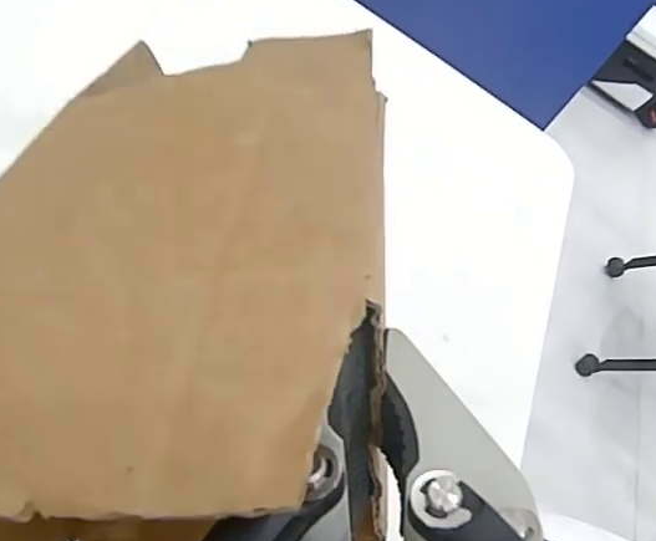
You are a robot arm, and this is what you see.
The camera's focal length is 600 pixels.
the table @ x=469, y=166 minus the surface at x=24, y=289 depth	54.4cm.
camera-to-carton @ x=132, y=268 distance	9.1cm.
farther object (the surface at x=623, y=193 | the surface at x=247, y=244)	The surface at x=623, y=193.
